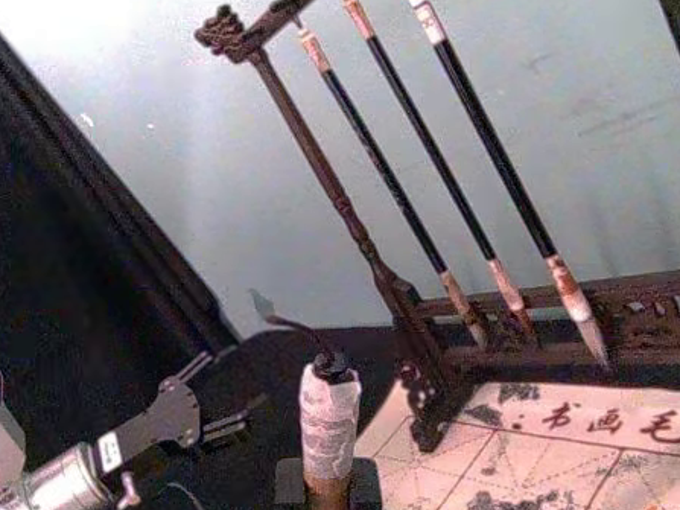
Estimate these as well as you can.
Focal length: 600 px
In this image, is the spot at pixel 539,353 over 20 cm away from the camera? yep
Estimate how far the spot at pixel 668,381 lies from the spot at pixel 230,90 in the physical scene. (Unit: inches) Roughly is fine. 20 in
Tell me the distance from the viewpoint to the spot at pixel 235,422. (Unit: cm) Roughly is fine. 46 cm
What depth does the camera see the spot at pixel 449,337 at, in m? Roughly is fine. 0.59 m
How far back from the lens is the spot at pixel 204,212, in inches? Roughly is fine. 35 in
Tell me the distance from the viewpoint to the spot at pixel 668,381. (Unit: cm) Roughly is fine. 40 cm
